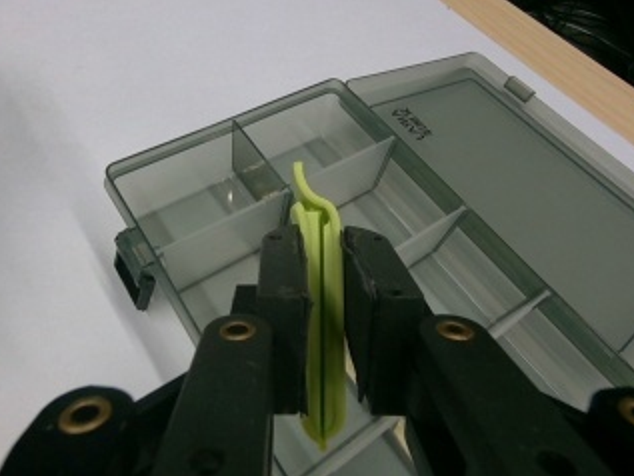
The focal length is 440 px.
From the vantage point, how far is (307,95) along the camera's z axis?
228 millimetres

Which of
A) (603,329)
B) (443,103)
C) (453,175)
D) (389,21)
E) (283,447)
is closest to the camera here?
(283,447)

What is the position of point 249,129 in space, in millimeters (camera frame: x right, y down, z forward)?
(-34, -55, 216)

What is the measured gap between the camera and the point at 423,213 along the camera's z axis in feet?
0.755

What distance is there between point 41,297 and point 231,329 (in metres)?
0.165

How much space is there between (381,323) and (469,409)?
21 millimetres

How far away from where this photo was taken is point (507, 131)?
0.288 meters

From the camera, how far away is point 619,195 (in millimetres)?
272

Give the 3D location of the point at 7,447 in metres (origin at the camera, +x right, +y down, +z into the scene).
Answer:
(-0.118, 0.080, 0.156)

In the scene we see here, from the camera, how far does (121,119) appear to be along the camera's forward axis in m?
0.250

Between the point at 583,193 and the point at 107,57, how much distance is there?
0.310m

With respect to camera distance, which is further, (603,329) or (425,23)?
(425,23)

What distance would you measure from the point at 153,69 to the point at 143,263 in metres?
0.165

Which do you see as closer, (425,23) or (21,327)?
(21,327)

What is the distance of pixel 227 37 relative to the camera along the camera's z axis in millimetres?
303

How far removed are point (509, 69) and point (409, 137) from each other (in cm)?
12.9

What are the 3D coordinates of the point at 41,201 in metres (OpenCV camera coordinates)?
(-0.142, -0.019, 0.213)

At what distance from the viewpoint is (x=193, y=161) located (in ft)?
0.686

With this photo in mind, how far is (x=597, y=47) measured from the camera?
1539 mm

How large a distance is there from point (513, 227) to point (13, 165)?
0.274m

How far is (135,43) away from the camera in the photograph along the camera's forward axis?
28.6 cm

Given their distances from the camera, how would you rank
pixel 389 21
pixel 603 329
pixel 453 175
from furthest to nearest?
pixel 389 21
pixel 453 175
pixel 603 329

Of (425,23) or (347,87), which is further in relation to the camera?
(425,23)
